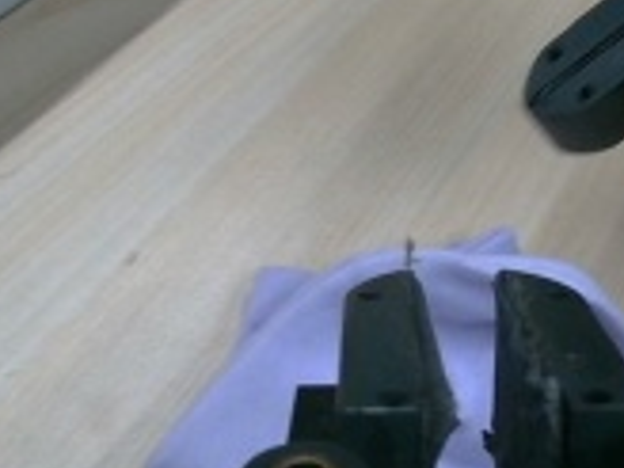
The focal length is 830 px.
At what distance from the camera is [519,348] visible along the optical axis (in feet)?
0.284

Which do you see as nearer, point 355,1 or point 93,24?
point 93,24

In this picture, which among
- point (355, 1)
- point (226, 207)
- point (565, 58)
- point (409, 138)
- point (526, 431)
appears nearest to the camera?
point (526, 431)

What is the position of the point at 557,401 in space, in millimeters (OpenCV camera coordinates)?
(23, 16, 75)

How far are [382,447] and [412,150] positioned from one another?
17.0 cm

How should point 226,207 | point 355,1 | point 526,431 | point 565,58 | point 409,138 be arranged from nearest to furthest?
point 526,431 < point 565,58 < point 226,207 < point 409,138 < point 355,1

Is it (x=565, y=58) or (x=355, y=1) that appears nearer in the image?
(x=565, y=58)

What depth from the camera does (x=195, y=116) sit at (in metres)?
0.230

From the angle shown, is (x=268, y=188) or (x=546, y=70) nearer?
(x=546, y=70)

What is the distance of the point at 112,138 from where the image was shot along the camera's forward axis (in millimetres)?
221

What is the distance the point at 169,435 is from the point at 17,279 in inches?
2.22

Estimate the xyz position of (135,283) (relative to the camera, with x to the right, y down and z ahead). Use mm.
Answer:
(-41, 12, 198)

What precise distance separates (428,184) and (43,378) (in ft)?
0.366

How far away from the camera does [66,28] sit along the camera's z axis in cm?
24.1

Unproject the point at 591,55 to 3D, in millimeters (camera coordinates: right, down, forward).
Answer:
(55, -35, 160)

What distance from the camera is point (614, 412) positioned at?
70 millimetres

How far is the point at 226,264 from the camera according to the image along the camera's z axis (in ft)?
0.672

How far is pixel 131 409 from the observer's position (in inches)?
7.09

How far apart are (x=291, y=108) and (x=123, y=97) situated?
0.148ft

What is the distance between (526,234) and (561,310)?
14.0cm

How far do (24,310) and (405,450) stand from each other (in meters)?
0.136

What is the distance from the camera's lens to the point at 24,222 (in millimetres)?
202

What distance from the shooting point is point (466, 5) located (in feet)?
0.912
